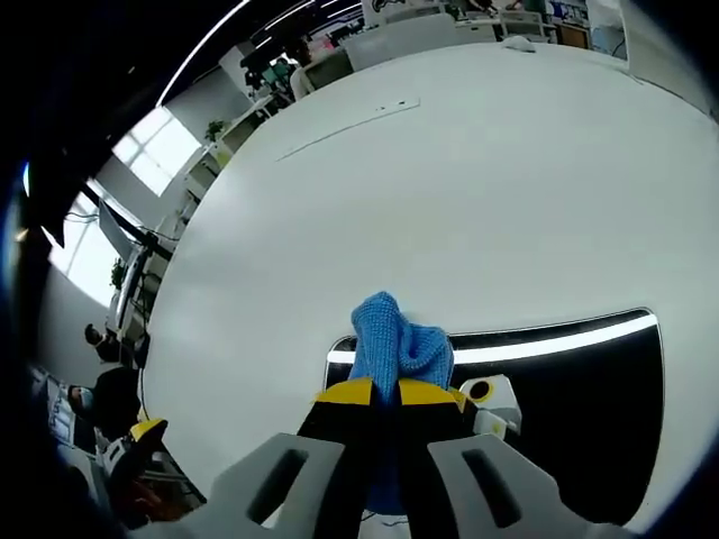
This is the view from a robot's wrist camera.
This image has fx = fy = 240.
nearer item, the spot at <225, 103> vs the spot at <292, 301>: spot at <292, 301>
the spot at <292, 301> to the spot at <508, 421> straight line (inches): 7.4
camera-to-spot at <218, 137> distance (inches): 112.8
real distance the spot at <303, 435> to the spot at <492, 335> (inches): 4.2
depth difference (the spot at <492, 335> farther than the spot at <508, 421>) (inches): 1.1
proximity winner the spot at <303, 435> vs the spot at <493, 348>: spot at <303, 435>
